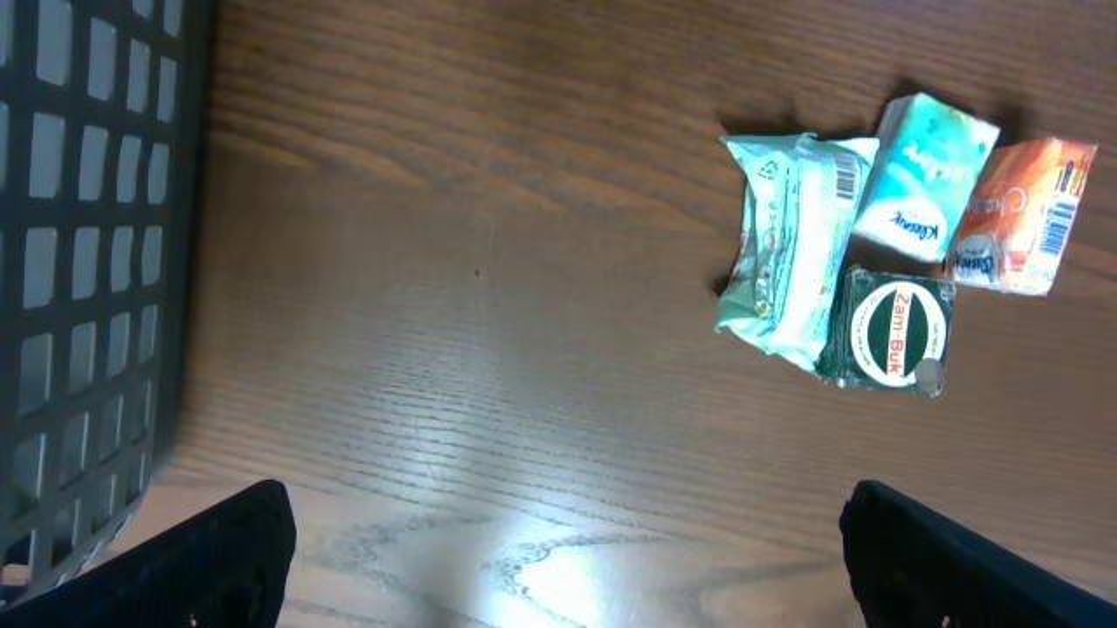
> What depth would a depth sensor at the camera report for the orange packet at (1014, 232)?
10.9 in
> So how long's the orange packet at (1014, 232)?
2.9 in
